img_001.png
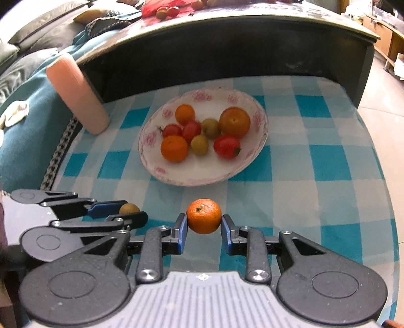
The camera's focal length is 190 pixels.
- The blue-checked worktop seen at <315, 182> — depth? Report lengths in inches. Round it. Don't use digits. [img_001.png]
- Eight inches.
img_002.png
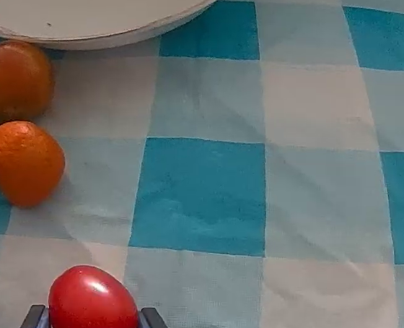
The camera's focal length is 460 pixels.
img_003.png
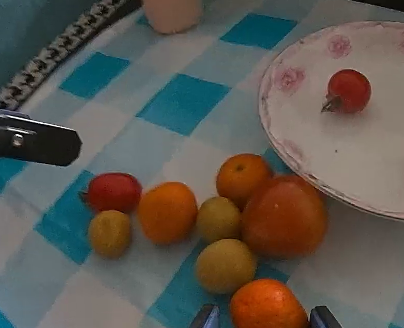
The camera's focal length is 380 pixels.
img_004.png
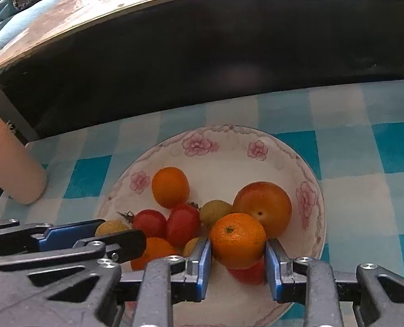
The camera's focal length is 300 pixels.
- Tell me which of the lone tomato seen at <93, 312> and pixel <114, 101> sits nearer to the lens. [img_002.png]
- The lone tomato seen at <93, 312>.
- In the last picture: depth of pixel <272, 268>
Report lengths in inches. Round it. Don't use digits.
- Four inches.
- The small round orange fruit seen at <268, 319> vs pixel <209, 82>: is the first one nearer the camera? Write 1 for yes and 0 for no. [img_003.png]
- 1
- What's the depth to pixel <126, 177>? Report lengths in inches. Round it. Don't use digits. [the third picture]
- Nine inches.
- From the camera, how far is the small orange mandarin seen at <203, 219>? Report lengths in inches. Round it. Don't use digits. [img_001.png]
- Five inches.
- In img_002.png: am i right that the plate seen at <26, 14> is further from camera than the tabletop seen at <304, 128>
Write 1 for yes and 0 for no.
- 1
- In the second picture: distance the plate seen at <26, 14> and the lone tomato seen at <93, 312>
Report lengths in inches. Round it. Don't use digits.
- Eight inches.
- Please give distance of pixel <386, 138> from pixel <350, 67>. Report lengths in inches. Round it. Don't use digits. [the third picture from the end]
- Two inches.
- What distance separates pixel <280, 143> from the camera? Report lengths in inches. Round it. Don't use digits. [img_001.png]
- Ten inches.
